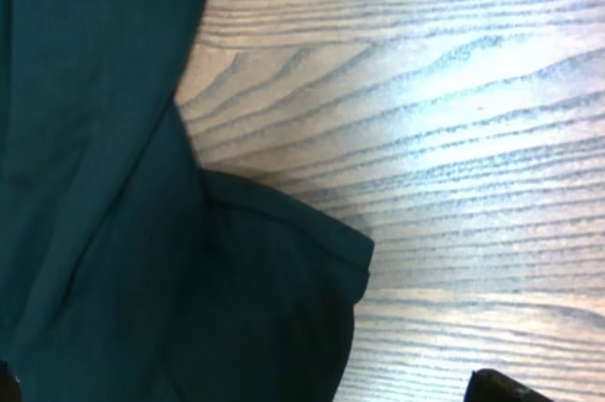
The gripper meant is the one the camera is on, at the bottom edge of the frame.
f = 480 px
<question>State the lateral offset of the black garment at x=25, y=238 with respect to the gripper tips. Roughly is fine. Spell it out.</question>
<answer>Left eleven centimetres</answer>
<question>How far away along the pointing direction is the black garment at x=25, y=238 from the gripper fingertips? Roughly is fine. Spell it out.</question>
<answer>Fifteen centimetres</answer>
